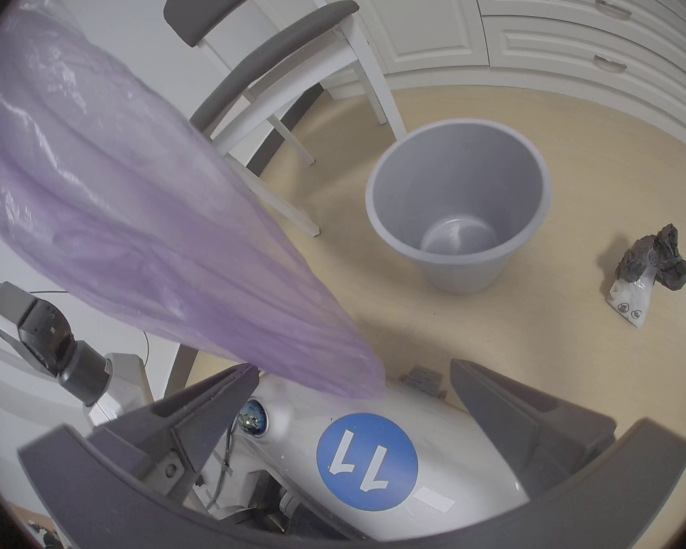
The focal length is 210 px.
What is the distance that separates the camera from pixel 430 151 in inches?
11.31

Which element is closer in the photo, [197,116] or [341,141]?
[197,116]

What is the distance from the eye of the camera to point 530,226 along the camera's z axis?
0.152m

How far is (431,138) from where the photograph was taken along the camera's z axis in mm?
267

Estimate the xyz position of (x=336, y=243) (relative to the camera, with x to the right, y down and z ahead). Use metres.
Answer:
(-0.019, -0.088, 0.592)

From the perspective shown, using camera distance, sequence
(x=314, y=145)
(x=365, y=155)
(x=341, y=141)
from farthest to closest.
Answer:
(x=314, y=145)
(x=341, y=141)
(x=365, y=155)

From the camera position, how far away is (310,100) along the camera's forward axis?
1.030 meters

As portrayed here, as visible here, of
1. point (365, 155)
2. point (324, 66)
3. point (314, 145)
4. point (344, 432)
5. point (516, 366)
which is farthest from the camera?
point (314, 145)

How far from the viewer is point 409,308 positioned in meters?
0.432

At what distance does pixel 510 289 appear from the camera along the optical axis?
13.21 inches

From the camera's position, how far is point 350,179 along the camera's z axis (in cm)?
64.7

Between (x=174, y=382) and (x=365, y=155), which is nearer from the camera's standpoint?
(x=365, y=155)

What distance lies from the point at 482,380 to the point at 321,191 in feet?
2.384

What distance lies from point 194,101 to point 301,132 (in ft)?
1.831

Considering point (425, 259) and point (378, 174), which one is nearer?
point (425, 259)

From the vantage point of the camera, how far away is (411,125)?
59.4 cm

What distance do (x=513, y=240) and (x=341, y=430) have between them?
240 millimetres

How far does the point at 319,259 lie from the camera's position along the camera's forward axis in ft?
1.989

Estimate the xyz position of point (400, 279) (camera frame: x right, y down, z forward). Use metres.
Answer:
(0.130, 0.012, 0.461)

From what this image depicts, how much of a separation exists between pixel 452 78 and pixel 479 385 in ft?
3.156

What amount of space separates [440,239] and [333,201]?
36.8cm

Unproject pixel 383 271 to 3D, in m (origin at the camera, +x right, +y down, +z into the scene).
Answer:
(0.095, -0.006, 0.489)

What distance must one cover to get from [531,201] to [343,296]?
42.9cm
